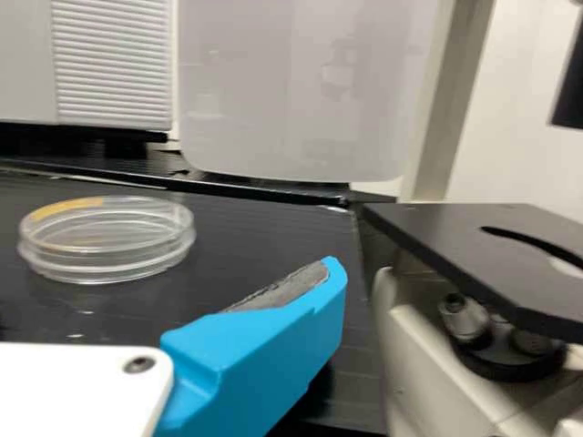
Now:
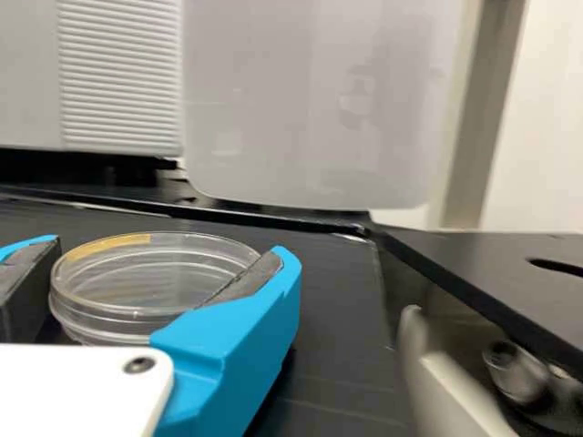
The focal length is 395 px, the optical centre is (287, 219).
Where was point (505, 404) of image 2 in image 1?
[455, 343]
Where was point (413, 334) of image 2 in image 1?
[384, 291]
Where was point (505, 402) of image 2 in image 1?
[455, 342]
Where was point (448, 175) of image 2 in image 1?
[421, 155]
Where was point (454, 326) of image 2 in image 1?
[419, 284]
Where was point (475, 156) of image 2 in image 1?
[444, 138]
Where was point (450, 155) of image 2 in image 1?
[423, 137]
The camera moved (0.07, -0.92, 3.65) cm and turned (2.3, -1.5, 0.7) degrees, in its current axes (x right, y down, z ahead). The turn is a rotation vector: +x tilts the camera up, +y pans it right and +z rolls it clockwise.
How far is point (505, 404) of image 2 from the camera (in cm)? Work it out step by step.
In image 1: (455, 343)
Lens distortion: small
Without the rotation = (455, 343) rotated by (-2.3, 1.5, -0.7) degrees = (471, 360)
Parallax in y = 360 − 404 = -44 px
Pixels from centre = 360 − 219 = 141 px
Depth = (focal length × move down − pixels from centre × move ahead) / parallax = (395 × (-0.92) − 141 × 3.65) / (-44) = (-363.4 − 514.65) / (-44) = -878.05 / (-44) = 20.0 cm
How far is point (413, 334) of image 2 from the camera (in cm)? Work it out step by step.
In image 1: (384, 291)
Lens distortion: small
Without the rotation = (384, 291) rotated by (-2.3, 1.5, -0.7) degrees = (397, 307)
Parallax in y = 307 − 334 = -27 px
Pixels from centre = 307 − 219 = 88 px
Depth = (focal length × move down − pixels from centre × move ahead) / parallax = (395 × (-0.92) − 88 × 3.65) / (-27) = (-363.4 − 321.2) / (-27) = -684.6 / (-27) = 25.4 cm
